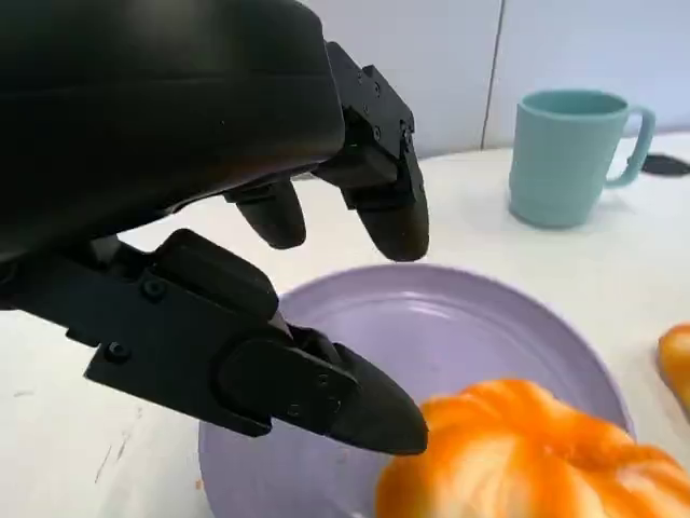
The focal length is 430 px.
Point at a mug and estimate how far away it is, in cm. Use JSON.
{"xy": [570, 157], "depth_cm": 32.7}
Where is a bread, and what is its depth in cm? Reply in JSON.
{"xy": [507, 459], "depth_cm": 14.3}
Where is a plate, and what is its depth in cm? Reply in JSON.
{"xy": [454, 335], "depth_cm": 26.7}
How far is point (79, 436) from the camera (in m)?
0.225
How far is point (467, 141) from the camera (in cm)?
50.4
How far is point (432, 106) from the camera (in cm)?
46.9
